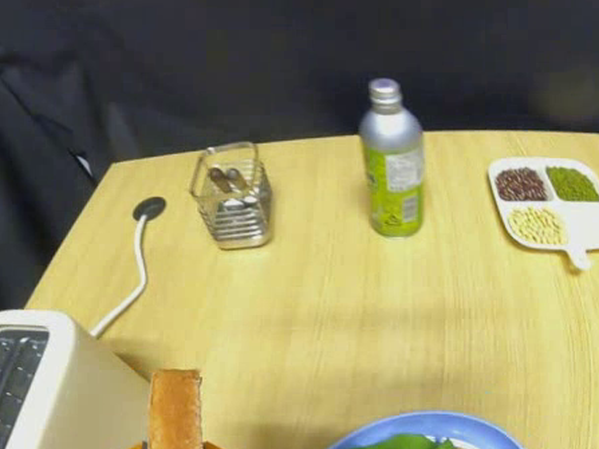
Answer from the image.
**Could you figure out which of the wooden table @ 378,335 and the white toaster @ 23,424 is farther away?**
the wooden table

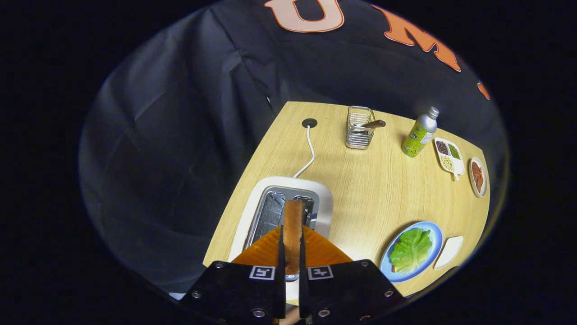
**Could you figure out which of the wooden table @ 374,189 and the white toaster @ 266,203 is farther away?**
the wooden table

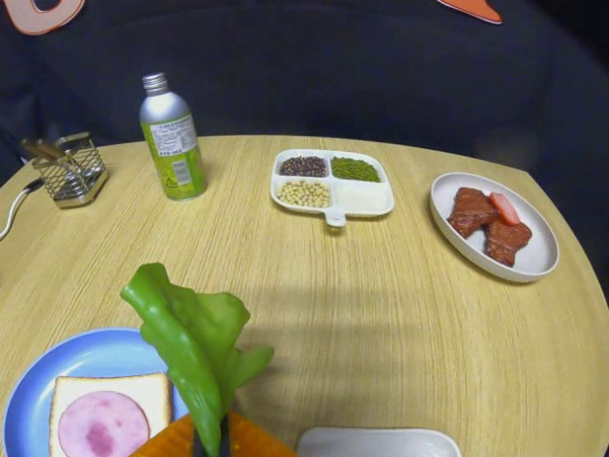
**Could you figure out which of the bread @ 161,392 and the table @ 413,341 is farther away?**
the table

